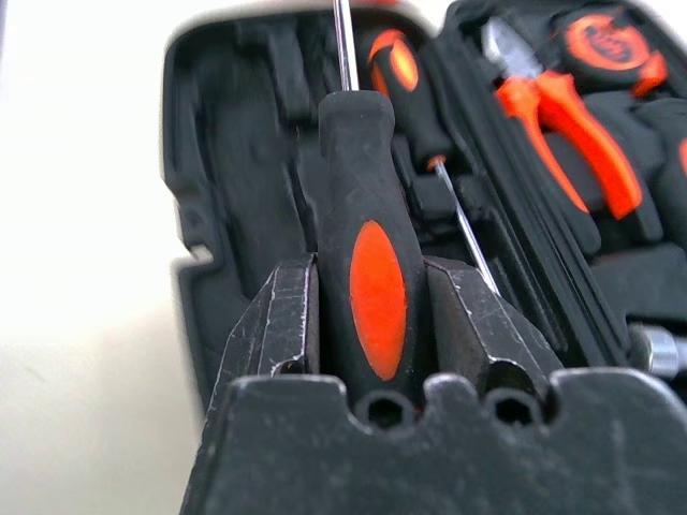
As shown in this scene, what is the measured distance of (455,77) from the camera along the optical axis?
8.51 inches

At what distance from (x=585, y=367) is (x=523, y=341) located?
11.6 cm

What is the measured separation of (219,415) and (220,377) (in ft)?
0.039

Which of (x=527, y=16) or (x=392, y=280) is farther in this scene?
(x=527, y=16)

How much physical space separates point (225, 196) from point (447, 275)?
12.8 centimetres

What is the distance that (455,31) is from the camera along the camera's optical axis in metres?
0.243

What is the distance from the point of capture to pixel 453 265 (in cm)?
8.5

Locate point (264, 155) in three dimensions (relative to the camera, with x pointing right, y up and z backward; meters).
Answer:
(-0.036, 0.048, -0.203)

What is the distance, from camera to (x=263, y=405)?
0.155ft

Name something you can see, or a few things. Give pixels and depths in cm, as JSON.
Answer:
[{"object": "long screwdriver", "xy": [370, 259], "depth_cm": 8.3}]

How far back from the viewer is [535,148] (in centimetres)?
19.9

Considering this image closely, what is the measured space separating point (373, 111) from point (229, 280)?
87mm

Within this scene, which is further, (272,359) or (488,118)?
(488,118)

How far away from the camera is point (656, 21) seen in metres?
0.253

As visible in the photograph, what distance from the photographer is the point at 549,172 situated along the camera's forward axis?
0.631ft

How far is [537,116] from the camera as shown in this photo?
222 millimetres

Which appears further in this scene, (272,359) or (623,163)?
(623,163)

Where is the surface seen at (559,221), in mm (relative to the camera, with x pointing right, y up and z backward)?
(94, 14, -181)
